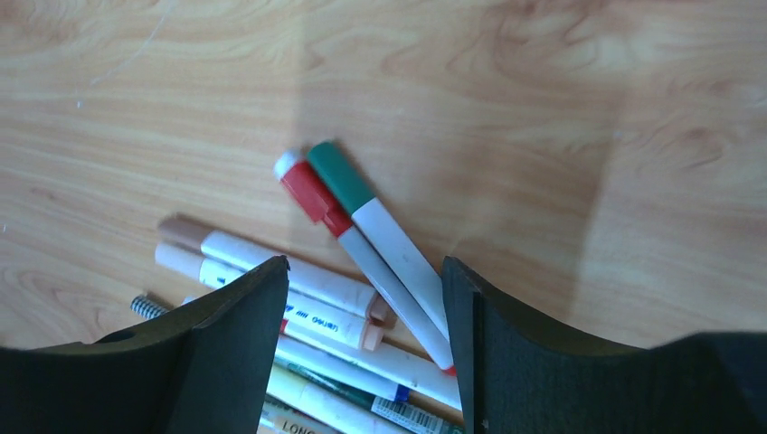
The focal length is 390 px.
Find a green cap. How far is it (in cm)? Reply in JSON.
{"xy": [342, 178], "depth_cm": 15.2}
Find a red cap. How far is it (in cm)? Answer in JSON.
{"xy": [294, 172], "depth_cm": 15.8}
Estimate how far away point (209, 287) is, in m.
0.201
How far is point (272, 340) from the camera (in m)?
0.124
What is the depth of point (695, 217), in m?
0.119
